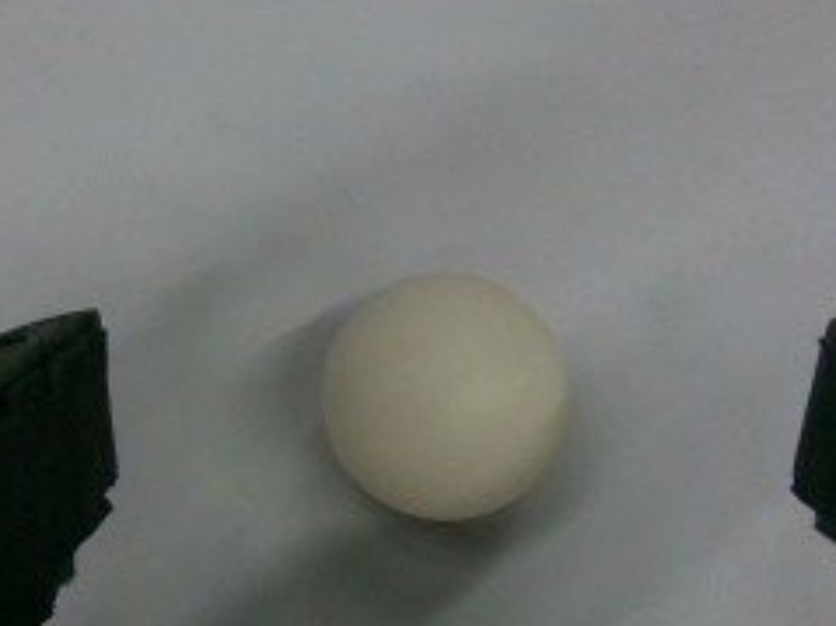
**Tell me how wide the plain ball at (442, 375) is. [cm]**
Around 3.8 centimetres across.

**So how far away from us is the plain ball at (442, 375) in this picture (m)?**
I'd estimate 0.109 metres.

